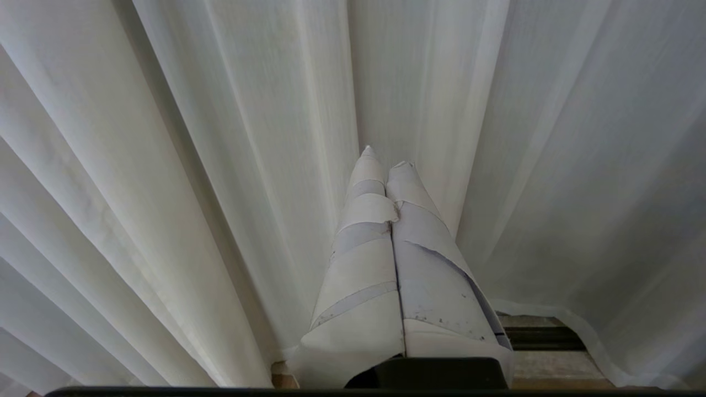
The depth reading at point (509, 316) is 93.3 cm.
